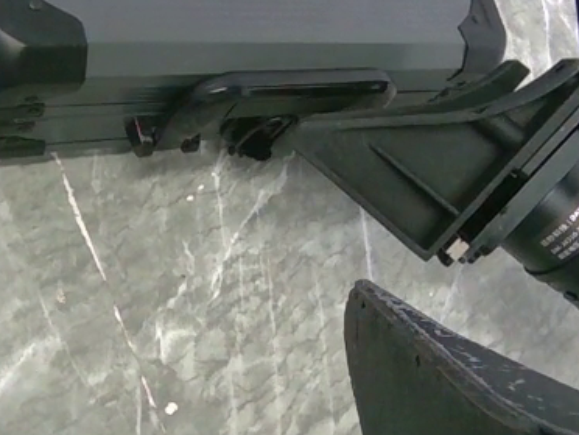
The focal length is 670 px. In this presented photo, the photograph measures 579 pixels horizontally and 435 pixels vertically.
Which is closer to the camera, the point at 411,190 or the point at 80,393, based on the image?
the point at 411,190

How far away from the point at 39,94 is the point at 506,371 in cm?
24.4

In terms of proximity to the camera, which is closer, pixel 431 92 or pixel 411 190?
pixel 411 190

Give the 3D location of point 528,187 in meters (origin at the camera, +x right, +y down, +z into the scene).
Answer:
(0.098, -0.012, 0.299)

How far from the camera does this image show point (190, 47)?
12.16 inches

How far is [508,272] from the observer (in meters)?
0.51

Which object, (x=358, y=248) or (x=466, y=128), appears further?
(x=358, y=248)

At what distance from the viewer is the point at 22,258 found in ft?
1.09

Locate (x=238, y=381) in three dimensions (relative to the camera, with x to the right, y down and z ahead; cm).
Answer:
(-2.9, 9.1, 37.4)

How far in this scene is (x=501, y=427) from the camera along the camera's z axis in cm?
7.8

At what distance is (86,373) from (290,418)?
120 mm

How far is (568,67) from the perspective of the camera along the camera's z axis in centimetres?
28.2

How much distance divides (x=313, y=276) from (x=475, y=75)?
15.9 centimetres

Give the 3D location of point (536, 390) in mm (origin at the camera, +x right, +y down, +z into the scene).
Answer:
(31, 22, 92)

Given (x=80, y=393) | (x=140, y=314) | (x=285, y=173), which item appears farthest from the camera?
(x=285, y=173)

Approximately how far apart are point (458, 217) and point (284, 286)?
142mm

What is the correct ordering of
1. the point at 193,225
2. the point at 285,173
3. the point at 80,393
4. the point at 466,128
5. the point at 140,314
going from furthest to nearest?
the point at 285,173, the point at 193,225, the point at 140,314, the point at 80,393, the point at 466,128

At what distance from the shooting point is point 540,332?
511 mm

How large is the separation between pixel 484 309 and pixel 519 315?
0.102 ft

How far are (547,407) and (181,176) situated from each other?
332 mm

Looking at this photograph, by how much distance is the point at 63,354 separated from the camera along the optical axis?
1.075 feet

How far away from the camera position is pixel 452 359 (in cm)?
10.1

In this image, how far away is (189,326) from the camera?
369 mm
